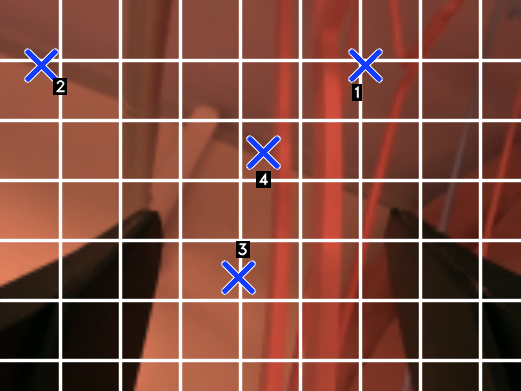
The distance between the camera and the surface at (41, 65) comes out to 62.8 centimeters.
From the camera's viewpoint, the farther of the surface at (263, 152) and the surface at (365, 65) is the surface at (263, 152).
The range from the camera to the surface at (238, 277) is 55.5 centimeters.
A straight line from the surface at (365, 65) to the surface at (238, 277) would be 24.0 centimeters long.
